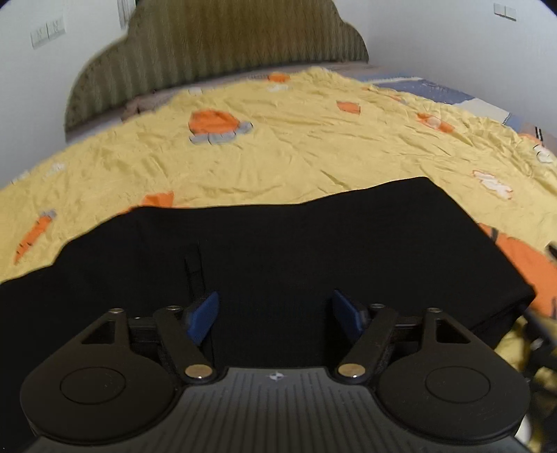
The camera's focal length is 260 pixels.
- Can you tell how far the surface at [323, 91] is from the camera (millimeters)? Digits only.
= 566
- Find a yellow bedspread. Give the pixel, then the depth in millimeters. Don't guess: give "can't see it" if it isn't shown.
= [279, 153], 319 millimeters
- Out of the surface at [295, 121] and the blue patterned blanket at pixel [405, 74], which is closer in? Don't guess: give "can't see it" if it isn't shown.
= can't see it
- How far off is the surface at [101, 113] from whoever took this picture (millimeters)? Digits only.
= 916
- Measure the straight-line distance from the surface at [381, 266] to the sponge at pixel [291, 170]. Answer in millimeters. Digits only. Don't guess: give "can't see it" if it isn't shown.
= can't see it
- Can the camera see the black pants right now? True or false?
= True.
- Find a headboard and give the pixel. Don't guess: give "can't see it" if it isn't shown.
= [216, 45]
